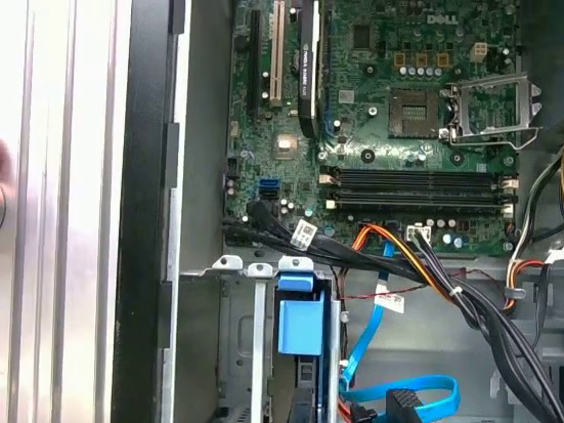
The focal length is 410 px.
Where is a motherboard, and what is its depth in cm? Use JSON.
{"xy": [344, 138], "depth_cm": 34.4}
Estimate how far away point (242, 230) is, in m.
0.30
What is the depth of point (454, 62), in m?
0.34
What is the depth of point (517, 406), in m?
0.33
